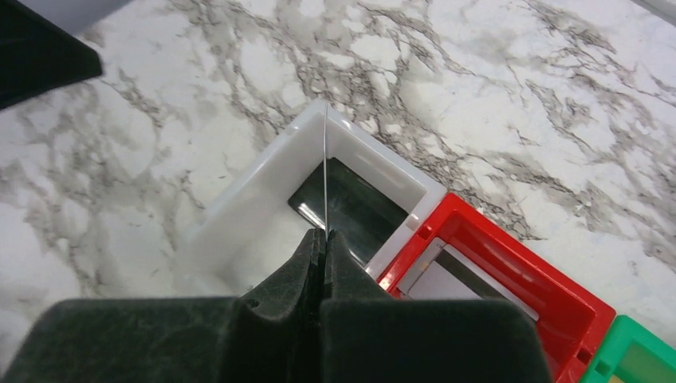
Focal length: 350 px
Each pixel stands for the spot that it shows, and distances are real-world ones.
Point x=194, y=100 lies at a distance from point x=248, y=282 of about 20.3 cm.
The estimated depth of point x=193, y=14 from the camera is 40.8 cm.
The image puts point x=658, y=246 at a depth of 28.7 cm.
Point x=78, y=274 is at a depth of 31.0 cm.
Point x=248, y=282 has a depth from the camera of 29.6 cm.
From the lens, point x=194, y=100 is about 36.6 cm away.
